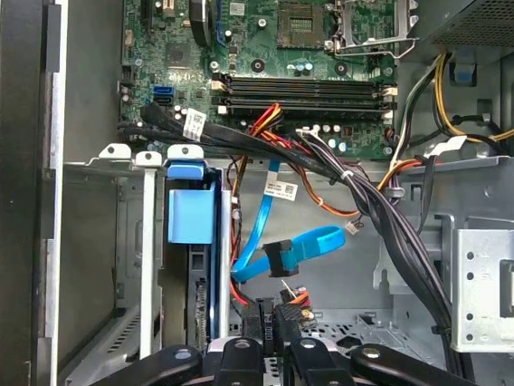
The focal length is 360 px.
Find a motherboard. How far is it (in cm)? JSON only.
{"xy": [226, 37], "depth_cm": 31.3}
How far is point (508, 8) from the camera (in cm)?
24.0
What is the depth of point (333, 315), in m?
0.330
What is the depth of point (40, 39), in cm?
15.8
